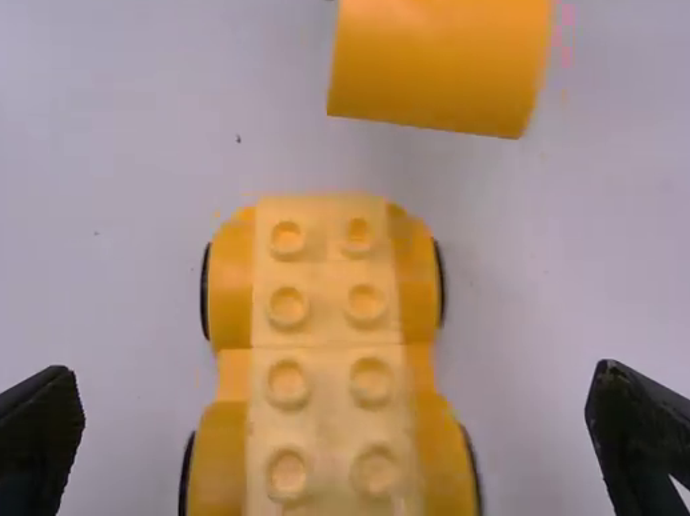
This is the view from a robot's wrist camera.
Seen from the camera, the yellow car at pixel [327, 343] lies at a depth of 10.7 cm.
With respect to the gripper tips, the lateral displacement of the yellow car at pixel [327, 343] is 0.1 cm left.
